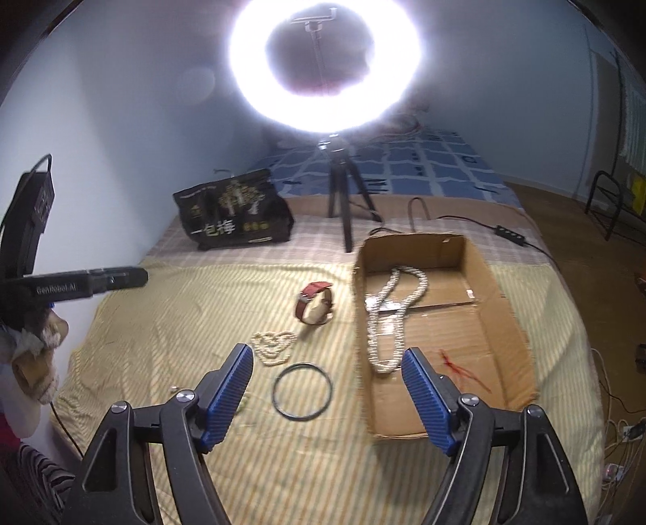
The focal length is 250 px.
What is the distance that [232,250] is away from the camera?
1.607 ft

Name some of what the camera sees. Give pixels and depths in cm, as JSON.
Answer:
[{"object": "box", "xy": [490, 308], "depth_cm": 26.1}]

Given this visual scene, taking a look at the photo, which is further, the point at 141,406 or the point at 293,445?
the point at 141,406

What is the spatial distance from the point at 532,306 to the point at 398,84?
0.38 meters

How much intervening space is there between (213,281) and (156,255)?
0.892ft

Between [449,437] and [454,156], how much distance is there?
1.05 meters

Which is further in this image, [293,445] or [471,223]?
[471,223]

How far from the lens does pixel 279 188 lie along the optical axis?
0.71 m

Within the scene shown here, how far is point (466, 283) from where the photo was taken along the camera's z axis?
0.33 metres

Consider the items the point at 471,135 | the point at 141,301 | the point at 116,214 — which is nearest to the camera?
the point at 141,301

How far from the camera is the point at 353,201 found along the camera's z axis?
0.56 metres

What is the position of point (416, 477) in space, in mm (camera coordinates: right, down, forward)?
(88, 191, 173)

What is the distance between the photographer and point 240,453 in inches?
8.40

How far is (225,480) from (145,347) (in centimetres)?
26.4

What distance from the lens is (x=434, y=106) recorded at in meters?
1.13

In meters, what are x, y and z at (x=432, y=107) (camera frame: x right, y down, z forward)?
(0.657, -1.060, 1.143)

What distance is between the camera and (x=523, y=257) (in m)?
0.35

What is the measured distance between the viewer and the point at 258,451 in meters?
0.21
